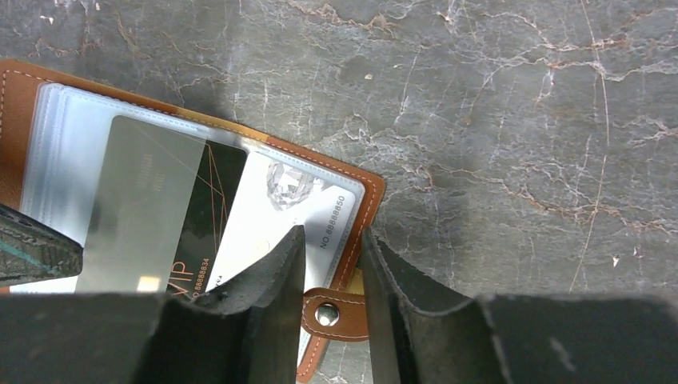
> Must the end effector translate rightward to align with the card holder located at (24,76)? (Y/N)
N.
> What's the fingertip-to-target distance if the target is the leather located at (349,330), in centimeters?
Close to 4 cm.
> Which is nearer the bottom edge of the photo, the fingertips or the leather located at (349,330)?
The leather located at (349,330) is closer to the bottom edge than the fingertips.
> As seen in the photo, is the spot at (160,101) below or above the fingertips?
In the photo, the spot at (160,101) is above the fingertips.
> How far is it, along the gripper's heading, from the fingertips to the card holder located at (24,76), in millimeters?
Around 32 mm to go.
